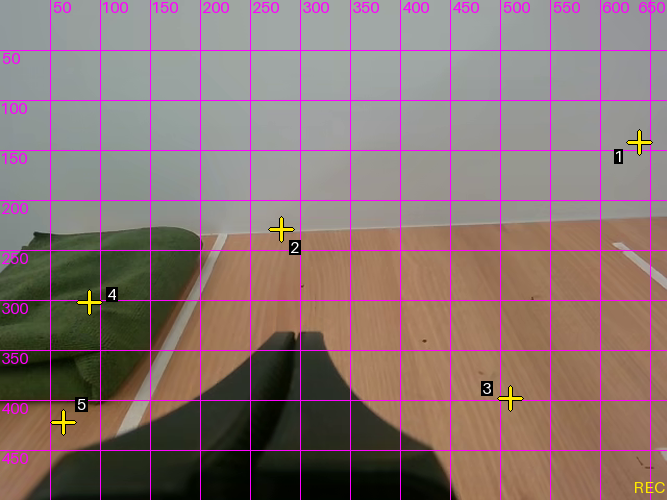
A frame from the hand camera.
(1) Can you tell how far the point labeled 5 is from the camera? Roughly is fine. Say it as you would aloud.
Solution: Twenty-seven centimetres
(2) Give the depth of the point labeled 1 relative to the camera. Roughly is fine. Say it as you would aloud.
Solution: Forty-four centimetres
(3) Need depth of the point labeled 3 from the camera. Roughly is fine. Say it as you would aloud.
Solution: Twenty-seven centimetres
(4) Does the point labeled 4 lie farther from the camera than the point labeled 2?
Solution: No
